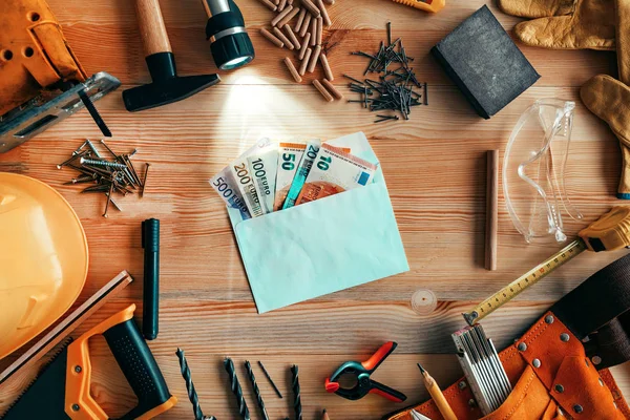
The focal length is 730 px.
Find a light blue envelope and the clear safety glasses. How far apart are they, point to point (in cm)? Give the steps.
Light blue envelope: pixel (322, 242), depth ≈ 74.3 cm
Clear safety glasses: pixel (539, 169), depth ≈ 76.5 cm
Difference across the image ≈ 23.9 cm
Depth difference = 76.5 - 74.3 = 2.2 cm
Total distance = sqrt(difference across the image^2 + depth difference^2) = sqrt(23.9^2 + 2.2^2) = 24.0 cm
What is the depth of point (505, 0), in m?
0.75
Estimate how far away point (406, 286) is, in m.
0.75
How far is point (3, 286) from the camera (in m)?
0.65
